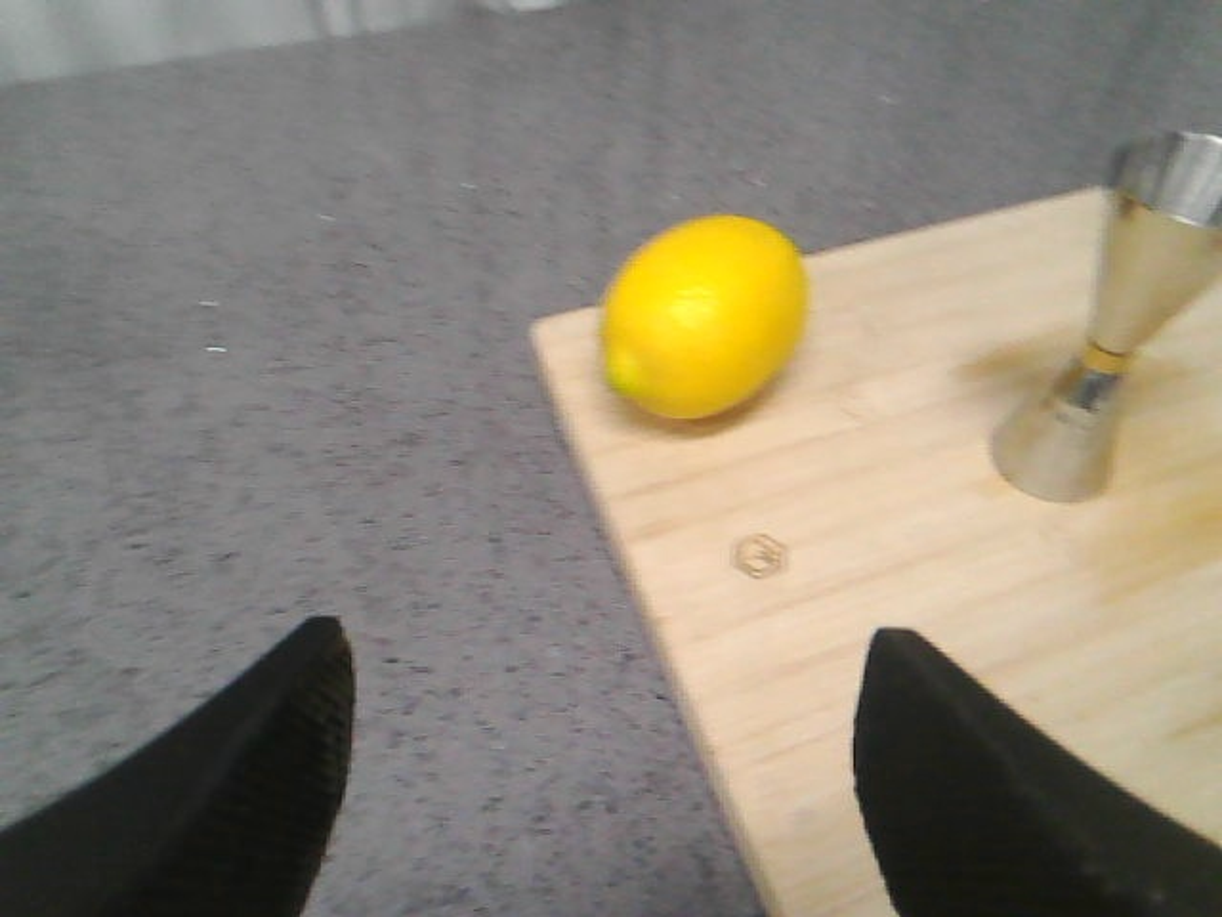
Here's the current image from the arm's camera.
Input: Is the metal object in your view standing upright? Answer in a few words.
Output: Yes, it's upright.
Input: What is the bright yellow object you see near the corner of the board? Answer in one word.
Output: Lemon
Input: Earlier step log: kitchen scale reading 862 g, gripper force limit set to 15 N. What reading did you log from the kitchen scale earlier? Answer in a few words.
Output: 862 g
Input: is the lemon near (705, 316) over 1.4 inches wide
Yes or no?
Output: Yes
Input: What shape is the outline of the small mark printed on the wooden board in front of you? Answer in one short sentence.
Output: The mark's outline is a hexagon.
